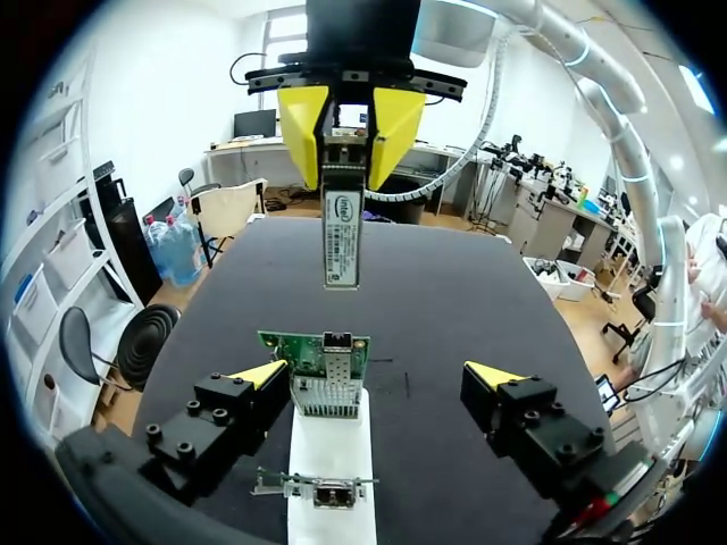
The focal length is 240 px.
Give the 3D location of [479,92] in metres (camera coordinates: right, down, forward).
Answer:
(1.229, -2.166, 1.963)

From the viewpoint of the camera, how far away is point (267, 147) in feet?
6.258

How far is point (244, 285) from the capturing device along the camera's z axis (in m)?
0.361

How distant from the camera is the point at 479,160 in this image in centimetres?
205.0

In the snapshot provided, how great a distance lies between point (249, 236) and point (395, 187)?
207.6 centimetres

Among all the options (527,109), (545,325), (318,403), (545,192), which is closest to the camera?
(318,403)

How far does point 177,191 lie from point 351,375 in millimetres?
2558

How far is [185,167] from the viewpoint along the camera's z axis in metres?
1.642

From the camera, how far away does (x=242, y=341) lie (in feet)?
0.915

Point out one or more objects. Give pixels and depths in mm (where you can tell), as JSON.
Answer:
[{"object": "green network card", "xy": [324, 361]}, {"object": "optical module", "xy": [342, 233], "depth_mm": 81}]

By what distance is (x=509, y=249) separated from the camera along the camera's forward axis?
0.551 m

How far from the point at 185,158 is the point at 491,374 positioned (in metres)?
2.751

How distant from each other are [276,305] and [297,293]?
4.0 centimetres

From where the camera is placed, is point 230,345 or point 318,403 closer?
point 318,403

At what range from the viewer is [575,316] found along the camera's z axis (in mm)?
1498

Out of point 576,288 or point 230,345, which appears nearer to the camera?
point 230,345

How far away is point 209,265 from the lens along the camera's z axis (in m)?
1.291

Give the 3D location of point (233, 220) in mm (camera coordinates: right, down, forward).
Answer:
(-801, -322, 1159)
